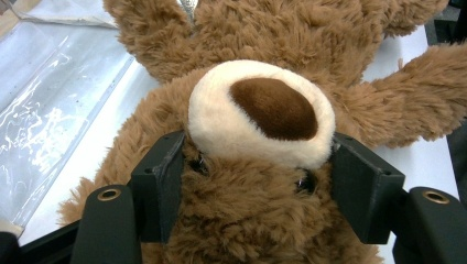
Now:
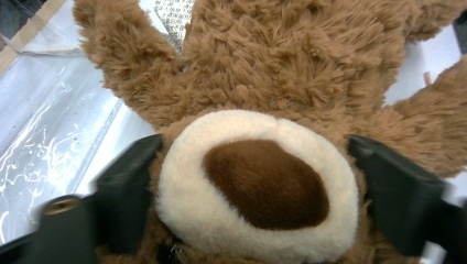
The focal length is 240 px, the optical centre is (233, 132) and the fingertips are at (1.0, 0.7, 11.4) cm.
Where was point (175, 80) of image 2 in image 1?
[185, 42]
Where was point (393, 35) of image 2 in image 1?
[373, 20]
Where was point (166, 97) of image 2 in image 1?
[177, 55]
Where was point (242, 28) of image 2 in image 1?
out of view
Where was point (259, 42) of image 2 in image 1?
[265, 11]
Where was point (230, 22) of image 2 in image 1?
out of view
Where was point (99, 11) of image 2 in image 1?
out of view
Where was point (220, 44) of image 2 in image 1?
[231, 11]
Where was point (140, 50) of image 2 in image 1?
[159, 8]
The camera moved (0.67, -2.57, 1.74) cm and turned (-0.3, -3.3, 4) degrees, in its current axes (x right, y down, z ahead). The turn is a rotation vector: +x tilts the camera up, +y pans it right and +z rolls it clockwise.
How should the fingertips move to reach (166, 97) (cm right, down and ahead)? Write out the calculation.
Same point in image 1: (177, 55)
Lens distortion: small
Corrected for the turn = (177, 55) rotated by (0.3, 3.3, -4) degrees = (186, 58)
Disparity in y = 58 - 97 = -39 px
Pixels from centre = 58 - 132 = -74 px
Depth = (focal length · move down - pixels from centre · move ahead) / disparity = (240 · (-2.57) - (-74) · 1.74) / (-39) = (-616.8 - (-128.76)) / (-39) = -488.04 / (-39) = 12.5 cm
Right of the camera = (x - centre x) · depth / focal length = (166 - 233) · 12.5 / 240 = -3.5 cm
Down from the camera = (y - centre y) · depth / focal length = (97 - 132) · 12.5 / 240 = -1.8 cm
Offset = (right, down, depth) - fingertips = (-3.5, -1.8, 12.5) - (1.0, 0.7, 11.4) = (-4.5, -2.5, 1.1) cm
Would the fingertips close on that exact spot? no
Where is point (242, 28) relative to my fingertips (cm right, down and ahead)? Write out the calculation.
Same point in image 1: out of view, so can't triangulate
Estimated depth ≈ 10.5 cm
Right of the camera = (x - centre x) · depth / focal length = (242 - 233) · 10.5 / 240 = 0.4 cm
Down from the camera = (y - centre y) · depth / focal length = (28 - 132) · 10.5 / 240 = -4.5 cm
Offset = (right, down, depth) - fingertips = (0.4, -4.5, 10.5) - (1.0, 0.7, 11.4) = (-0.6, -5.2, -0.9) cm
Would the fingertips close on that exact spot? no
